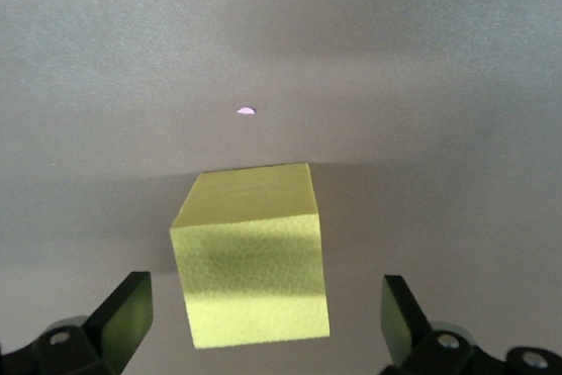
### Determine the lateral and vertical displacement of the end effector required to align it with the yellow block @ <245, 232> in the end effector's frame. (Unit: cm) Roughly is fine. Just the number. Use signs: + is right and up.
-1, 3

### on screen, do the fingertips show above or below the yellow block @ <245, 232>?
below

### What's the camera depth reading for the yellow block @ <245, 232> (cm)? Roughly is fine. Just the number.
16

